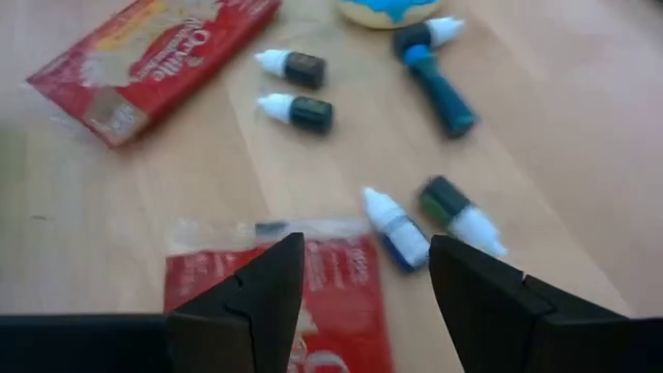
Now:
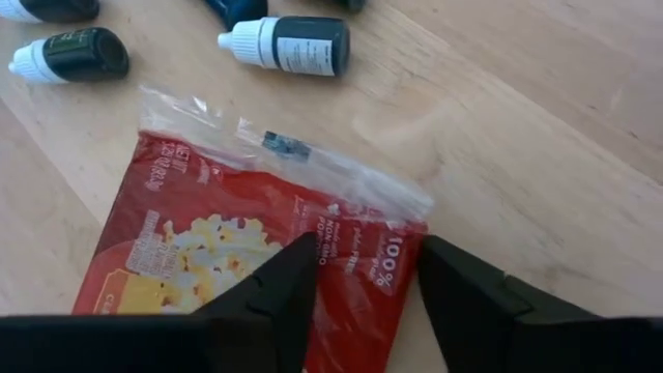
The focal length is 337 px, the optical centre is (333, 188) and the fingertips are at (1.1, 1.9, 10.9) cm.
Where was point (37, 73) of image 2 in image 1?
[279, 113]
